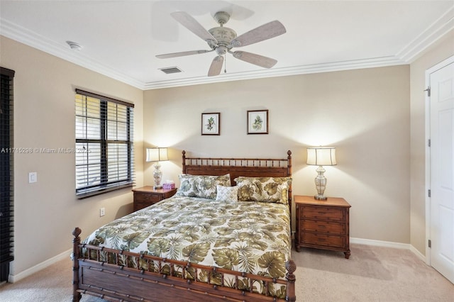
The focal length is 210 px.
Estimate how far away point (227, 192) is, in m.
3.207
